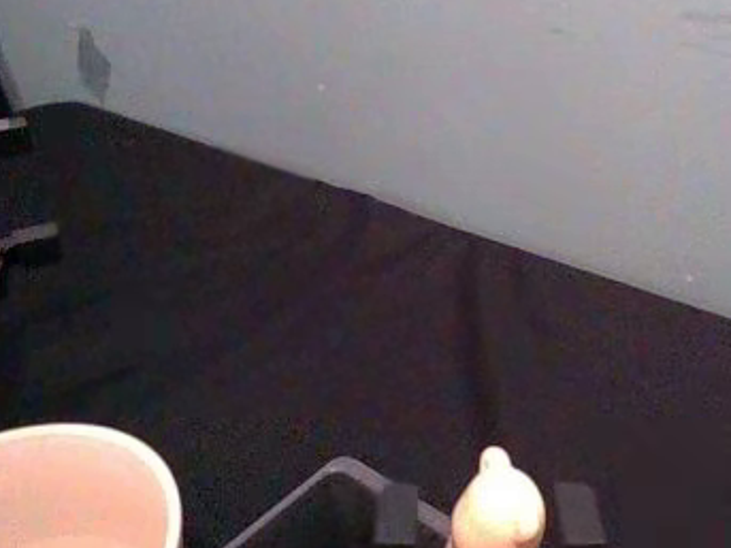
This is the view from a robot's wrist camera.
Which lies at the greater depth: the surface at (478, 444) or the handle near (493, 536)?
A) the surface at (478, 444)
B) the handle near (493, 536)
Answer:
A
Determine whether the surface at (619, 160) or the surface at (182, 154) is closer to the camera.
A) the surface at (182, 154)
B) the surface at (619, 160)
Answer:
B
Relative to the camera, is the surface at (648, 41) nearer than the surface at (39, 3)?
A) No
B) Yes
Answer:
B
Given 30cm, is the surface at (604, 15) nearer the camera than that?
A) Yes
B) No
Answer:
B
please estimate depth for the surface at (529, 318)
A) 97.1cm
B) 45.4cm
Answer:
B
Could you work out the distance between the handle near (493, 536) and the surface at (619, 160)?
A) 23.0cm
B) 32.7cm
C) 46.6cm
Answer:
B
